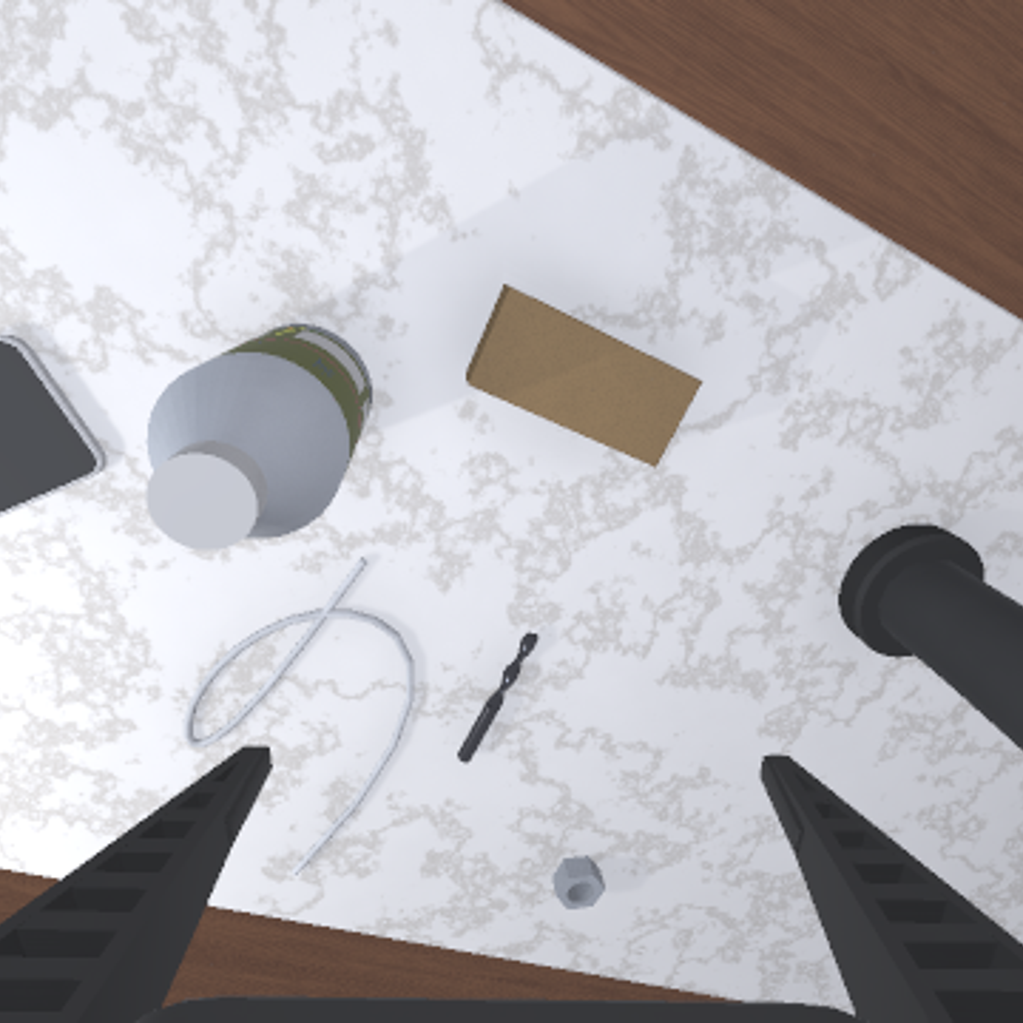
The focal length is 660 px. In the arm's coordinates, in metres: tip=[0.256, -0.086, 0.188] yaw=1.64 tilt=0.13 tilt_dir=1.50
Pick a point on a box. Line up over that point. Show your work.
Box: at (581, 376)
Spot straight below the gripper: (462, 413)
Error right in the image ≈ 0.057 m
Error up in the image ≈ 0.025 m
Image right, in the arm's axes = (cos(yaw), sin(yaw)) = (cos(1.64), sin(1.64)) = (-0.069, 0.998)
Image up, in the arm's axes = (-sin(yaw), cos(yaw)) = (-0.998, -0.069)
Move = error right × image right + error up × image up = 0.057 × (-0.069, 0.998) + 0.025 × (-0.998, -0.069) = (-0.029, 0.055) m
Target = tip + move = (0.256, -0.086) + (-0.029, 0.055) = (0.227, -0.031) m
Length of the move = √((-0.029)² + 0.055²) = 0.062 m
Already lined up (within 0.02 m)? 0.062 ≥ 0.02, so no
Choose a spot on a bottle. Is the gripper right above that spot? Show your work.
Bottle: at (257, 430)
Spot straight below the gripper: (462, 413)
Error right in the image ≈ -0.070 m
Error up in the image ≈ 0.027 m (measured in the arm's xy plane; from this camera angle, the point appears below the landing spot)
Image right, in the arm's axes = (cos(yaw), sin(yaw)) = (cos(1.64), sin(1.64)) = (-0.069, 0.998)
Image up, in the arm's axes = (-sin(yaw), cos(yaw)) = (-0.998, -0.069)
Move = error right × image right + error up × image up = -0.070 × (-0.069, 0.998) + 0.027 × (-0.998, -0.069) = (-0.022, -0.072) m
Target = tip + move = (0.256, -0.086) + (-0.022, -0.072) = (0.234, -0.158) m
Length of the move = √((-0.022)² + (-0.072)²) = 0.075 m
Lined up (within 0.02 m)? 0.075 ≥ 0.02, so no
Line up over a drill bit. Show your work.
Drill bit: at (495, 700)
Spot straight below the gripper: (462, 413)
Error right in the image ≈ 0.018 m
Error up in the image ≈ -0.185 m
Image right, in the arm's axes = (cos(yaw), sin(yaw)) = (cos(1.64), sin(1.64)) = (-0.069, 0.998)
Image up, in the arm's axes = (-sin(yaw), cos(yaw)) = (-0.998, -0.069)
Move = error right × image right + error up × image up = 0.018 × (-0.069, 0.998) + (-0.185) × (-0.998, -0.069) = (0.183, 0.031) m
Target = tip + move = (0.256, -0.086) + (0.183, 0.031) = (0.439, -0.055) m
Length of the move = √(0.183² + 0.031²) = 0.186 m
Already lined up (within 0.02 m)? 0.186 ≥ 0.02, so no
